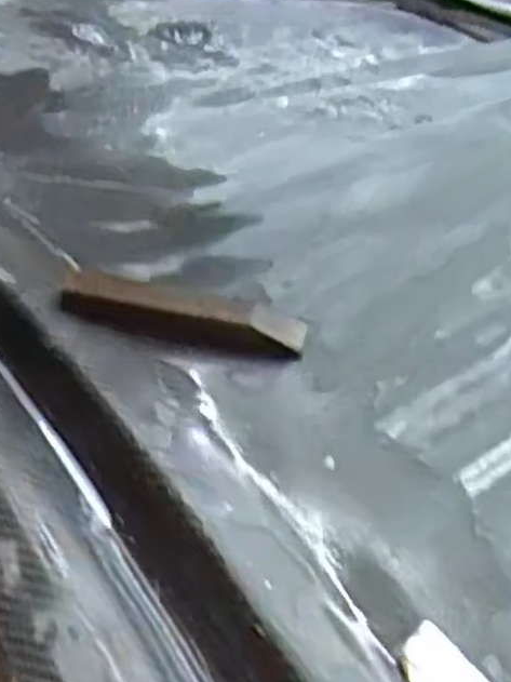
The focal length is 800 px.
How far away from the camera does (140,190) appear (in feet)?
1.769

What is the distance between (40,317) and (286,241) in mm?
156

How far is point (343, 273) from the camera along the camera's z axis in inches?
18.61

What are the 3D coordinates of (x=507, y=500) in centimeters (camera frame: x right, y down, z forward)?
(11.9, 7.6, 39.2)

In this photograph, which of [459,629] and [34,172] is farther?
[34,172]

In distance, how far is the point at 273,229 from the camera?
50.2 centimetres

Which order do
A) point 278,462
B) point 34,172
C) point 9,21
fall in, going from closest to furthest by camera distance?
point 278,462 → point 34,172 → point 9,21

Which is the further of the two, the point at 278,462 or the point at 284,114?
the point at 284,114

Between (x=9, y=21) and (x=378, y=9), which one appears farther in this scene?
(x=378, y=9)

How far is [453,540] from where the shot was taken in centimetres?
38.1

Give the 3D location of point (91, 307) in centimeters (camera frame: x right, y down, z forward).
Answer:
(-9.3, -1.9, 44.4)

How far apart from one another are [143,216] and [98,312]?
0.336ft

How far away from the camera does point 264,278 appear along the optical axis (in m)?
0.472

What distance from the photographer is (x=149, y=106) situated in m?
0.603

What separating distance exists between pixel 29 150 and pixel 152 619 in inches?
13.44

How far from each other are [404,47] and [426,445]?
459mm

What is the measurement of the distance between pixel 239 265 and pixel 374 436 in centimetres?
13.5

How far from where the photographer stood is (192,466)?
15.40 inches

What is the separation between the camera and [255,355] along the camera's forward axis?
43.9 centimetres

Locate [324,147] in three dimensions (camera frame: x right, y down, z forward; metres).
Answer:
(0.049, -0.140, 0.581)

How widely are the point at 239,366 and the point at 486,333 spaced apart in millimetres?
135

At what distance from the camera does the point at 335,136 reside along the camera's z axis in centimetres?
59.5

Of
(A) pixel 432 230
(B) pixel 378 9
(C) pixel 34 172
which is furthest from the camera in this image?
(B) pixel 378 9
